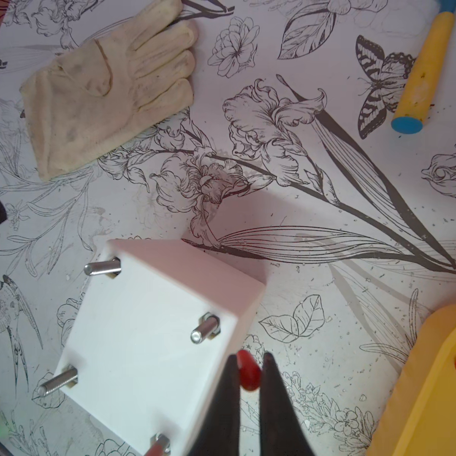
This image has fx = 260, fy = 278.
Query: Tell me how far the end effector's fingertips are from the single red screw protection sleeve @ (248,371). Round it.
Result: About 1 centimetre from the single red screw protection sleeve @ (248,371).
